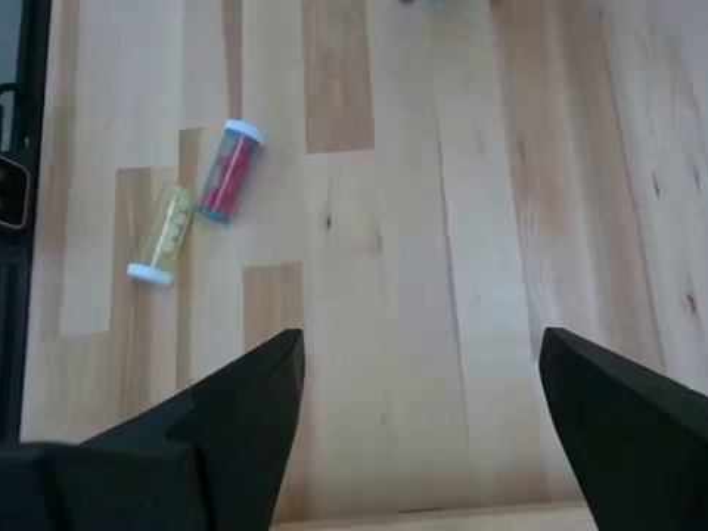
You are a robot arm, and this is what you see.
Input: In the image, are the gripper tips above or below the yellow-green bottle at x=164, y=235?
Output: Below
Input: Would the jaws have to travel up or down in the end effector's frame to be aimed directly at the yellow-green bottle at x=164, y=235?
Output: Down
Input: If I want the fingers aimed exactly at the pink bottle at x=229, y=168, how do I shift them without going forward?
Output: Left: 11 centimetres, up: 1 centimetre
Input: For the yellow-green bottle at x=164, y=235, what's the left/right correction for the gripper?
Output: Left: 15 centimetres
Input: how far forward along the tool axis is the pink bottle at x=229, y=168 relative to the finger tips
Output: 21 centimetres
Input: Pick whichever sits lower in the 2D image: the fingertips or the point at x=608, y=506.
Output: The point at x=608, y=506
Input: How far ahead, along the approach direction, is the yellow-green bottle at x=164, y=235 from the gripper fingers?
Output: 20 centimetres
